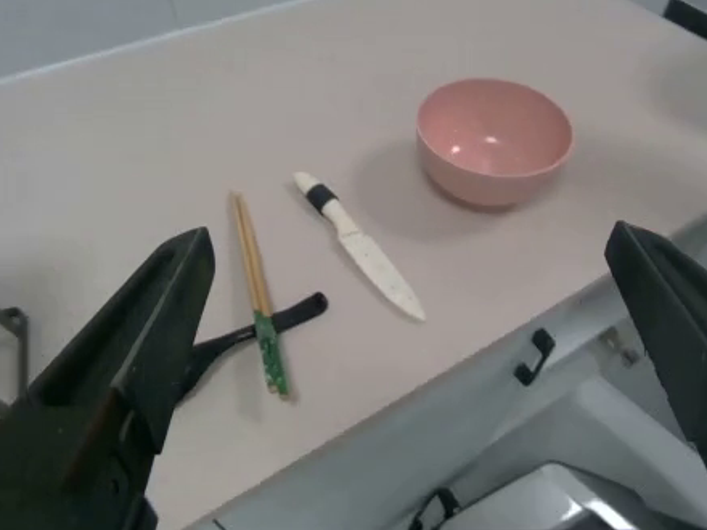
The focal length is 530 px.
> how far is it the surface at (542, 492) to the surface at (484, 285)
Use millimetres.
Just about 587 millimetres.
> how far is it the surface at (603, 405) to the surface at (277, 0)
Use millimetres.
Just about 987 millimetres.
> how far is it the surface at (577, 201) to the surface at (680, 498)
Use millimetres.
Just about 811 millimetres.
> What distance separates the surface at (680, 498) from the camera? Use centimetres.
Looks like 98 centimetres.
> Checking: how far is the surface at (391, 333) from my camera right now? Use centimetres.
42 centimetres.
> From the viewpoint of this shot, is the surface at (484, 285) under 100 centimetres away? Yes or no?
yes
